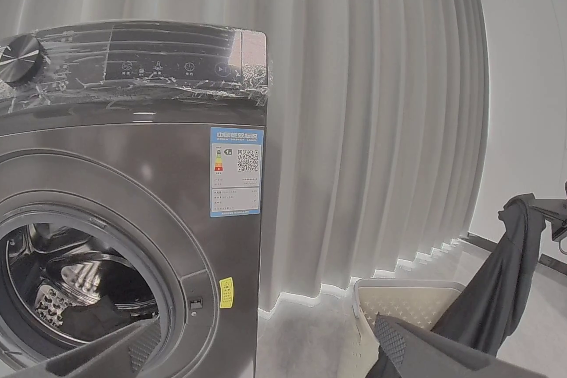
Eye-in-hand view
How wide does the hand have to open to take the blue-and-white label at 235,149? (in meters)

0.06 meters

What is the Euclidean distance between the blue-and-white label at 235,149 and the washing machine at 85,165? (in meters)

0.18 meters

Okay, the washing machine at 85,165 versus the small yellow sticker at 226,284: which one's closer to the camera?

the washing machine

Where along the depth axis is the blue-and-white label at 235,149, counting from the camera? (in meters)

0.27 meters

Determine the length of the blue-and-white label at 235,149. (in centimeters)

11 centimeters

